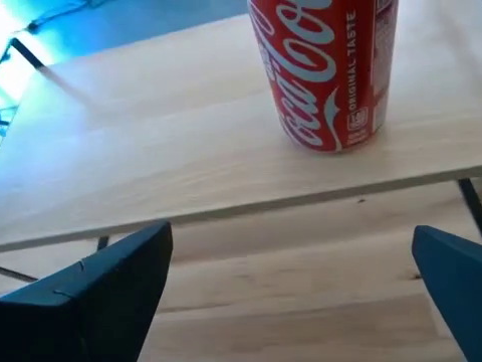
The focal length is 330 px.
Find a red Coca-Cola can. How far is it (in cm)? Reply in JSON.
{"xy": [324, 38], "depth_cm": 12.9}
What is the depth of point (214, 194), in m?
0.203
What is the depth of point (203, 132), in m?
0.232
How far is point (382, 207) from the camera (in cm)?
32.6
